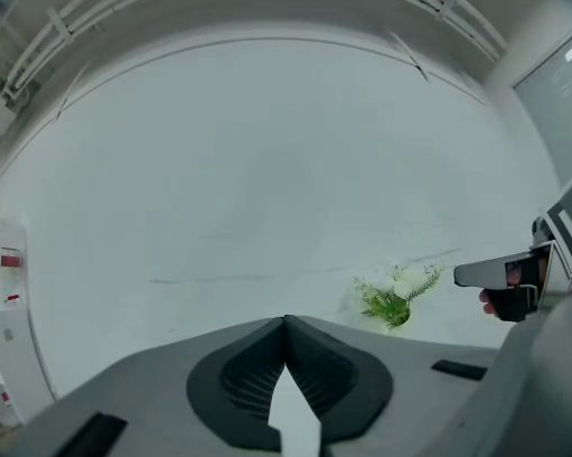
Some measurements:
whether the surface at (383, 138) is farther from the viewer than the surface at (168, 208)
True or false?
true
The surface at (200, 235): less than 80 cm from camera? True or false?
true
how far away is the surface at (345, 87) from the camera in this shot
58.3 cm
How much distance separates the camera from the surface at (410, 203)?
49.2 cm
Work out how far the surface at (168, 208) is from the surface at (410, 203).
77.6 cm
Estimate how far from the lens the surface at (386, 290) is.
42.9 cm
